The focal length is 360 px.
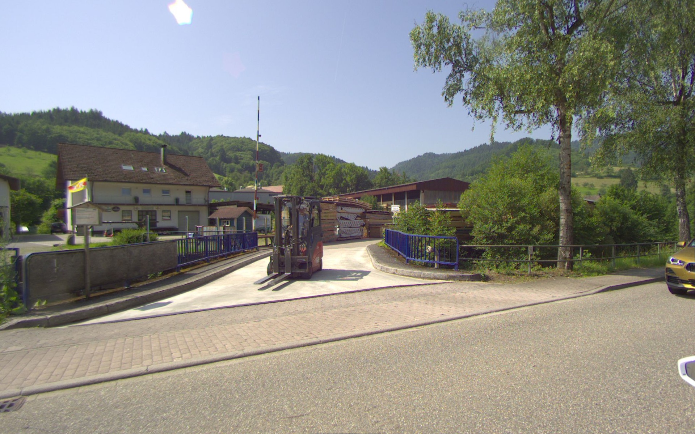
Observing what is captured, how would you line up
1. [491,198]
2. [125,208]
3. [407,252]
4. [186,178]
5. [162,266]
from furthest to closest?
1. [186,178]
2. [125,208]
3. [491,198]
4. [407,252]
5. [162,266]

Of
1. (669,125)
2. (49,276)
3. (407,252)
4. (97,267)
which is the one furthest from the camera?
(669,125)

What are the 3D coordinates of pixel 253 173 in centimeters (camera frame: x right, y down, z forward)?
(-506, -229, 1860)

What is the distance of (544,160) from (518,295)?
70.5 feet

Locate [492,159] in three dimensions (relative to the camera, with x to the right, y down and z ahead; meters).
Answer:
(11.07, -4.50, 27.71)

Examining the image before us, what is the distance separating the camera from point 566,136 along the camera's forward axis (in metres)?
10.8

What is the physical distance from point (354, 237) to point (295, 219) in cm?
2014

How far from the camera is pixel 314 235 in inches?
417

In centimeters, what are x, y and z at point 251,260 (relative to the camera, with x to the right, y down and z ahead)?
(-360, 145, 1300)

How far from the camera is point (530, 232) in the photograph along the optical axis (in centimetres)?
2153

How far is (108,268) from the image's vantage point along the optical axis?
7.37 meters

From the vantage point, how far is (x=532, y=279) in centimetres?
936

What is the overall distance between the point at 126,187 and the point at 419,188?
162 ft

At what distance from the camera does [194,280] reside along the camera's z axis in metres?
8.83

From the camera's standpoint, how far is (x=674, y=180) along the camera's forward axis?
17.2 metres

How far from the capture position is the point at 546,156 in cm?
2545

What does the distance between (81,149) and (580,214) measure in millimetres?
55928

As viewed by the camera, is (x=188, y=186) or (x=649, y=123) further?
(x=188, y=186)

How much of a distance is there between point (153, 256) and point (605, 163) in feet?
74.3

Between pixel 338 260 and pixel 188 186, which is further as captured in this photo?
pixel 188 186

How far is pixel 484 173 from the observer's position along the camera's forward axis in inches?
1091

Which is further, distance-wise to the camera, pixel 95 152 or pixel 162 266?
pixel 95 152

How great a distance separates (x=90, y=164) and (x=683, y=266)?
5372 centimetres
